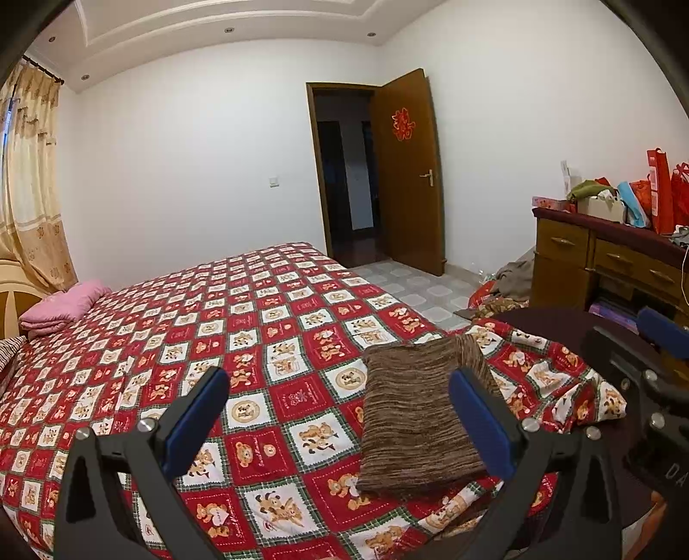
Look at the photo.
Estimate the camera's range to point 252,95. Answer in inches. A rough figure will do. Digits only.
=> 75
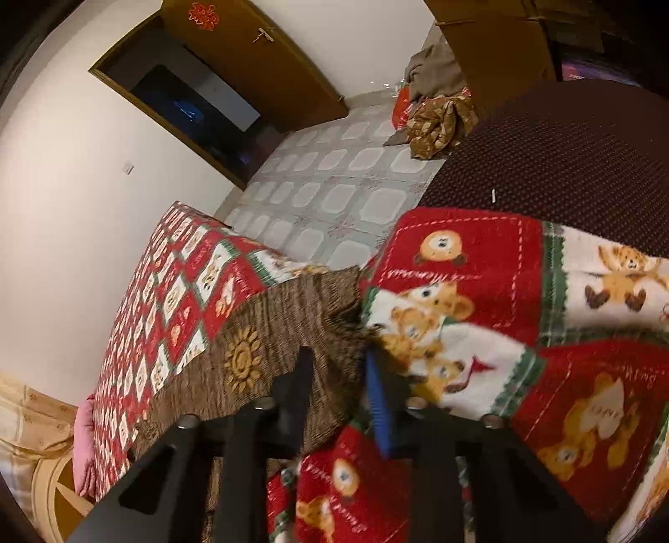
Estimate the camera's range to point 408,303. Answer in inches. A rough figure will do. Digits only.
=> 5
